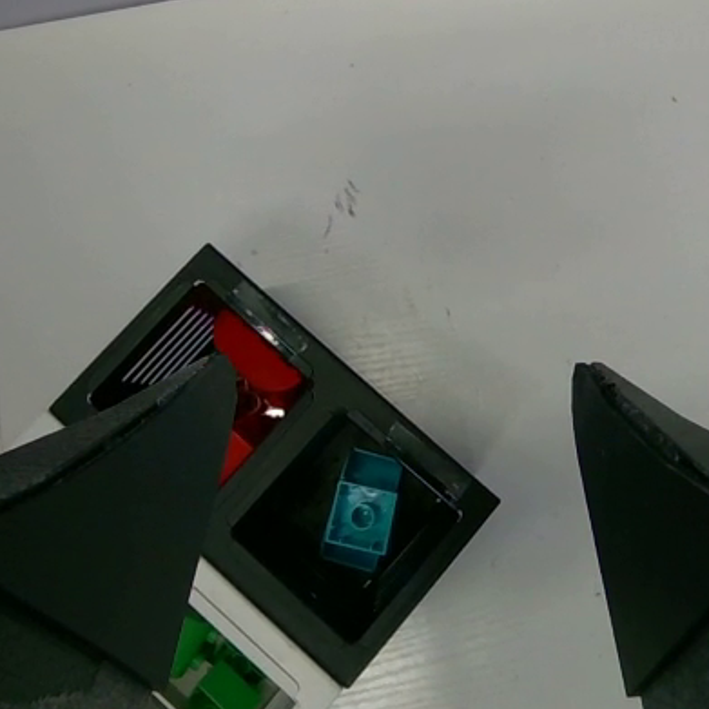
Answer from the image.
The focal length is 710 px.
from the fingertips, is the black container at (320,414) under 40 centimetres away
Format: JSON
=> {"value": true}
